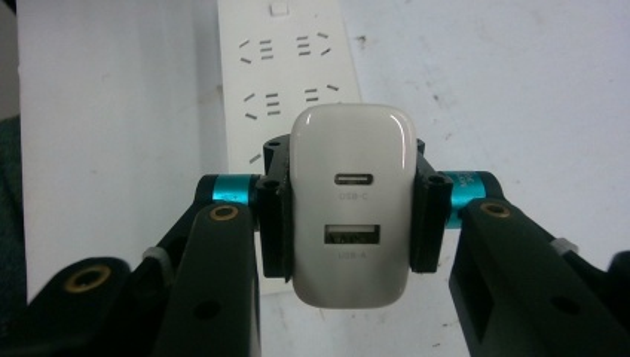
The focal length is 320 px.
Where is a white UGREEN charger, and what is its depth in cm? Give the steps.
Location: (352, 139)
Edges: (294, 206), (410, 206)
Size in pixels = 410 - 294 = 116 px
Real size ≈ 2.4 cm
Distance from the camera = focal length · real size / size in pixels = 320 · 2.4 / 116 = 6.6 cm
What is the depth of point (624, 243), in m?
0.21
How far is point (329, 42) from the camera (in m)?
0.22
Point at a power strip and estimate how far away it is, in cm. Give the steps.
Location: (287, 67)
Edges: (223, 88), (355, 80)
Size in pixels = √((355 - 223)² + (88 - 80)²) = 132 px
Real size ≈ 8.6 cm
Distance from the camera = focal length · real size / size in pixels = 320 · 8.6 / 132 = 20.8 cm
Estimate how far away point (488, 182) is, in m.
0.07
